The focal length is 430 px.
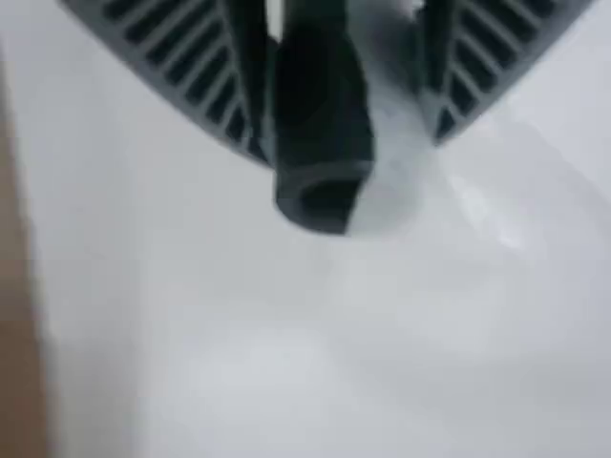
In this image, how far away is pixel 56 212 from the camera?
198 millimetres

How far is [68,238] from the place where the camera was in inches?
7.96

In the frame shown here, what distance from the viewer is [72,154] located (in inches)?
7.62

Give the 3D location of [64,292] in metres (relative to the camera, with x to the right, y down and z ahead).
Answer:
(-0.112, 0.034, 0.208)

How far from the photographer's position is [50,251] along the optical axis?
20.2cm

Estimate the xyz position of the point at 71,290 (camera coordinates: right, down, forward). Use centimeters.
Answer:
(-11.0, 3.3, 20.9)

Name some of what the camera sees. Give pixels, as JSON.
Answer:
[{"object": "dark sleeve", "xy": [320, 143]}]

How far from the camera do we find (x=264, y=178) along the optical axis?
8.13 inches

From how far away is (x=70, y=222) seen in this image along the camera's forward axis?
0.20m

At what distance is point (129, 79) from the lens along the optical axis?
189 mm

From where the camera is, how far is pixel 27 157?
18.9 cm
